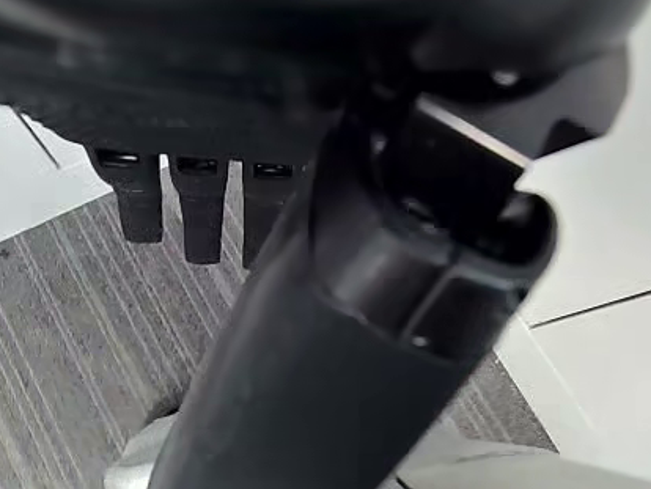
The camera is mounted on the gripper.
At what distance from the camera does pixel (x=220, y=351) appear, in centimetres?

6.3 cm

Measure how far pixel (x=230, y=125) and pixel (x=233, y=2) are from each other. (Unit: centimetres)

2.2 cm

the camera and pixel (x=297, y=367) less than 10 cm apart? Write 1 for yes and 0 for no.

1

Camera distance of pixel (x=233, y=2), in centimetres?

4.8 cm

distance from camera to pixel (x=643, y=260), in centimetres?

39.0 cm

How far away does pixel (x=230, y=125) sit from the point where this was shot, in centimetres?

6.8 cm

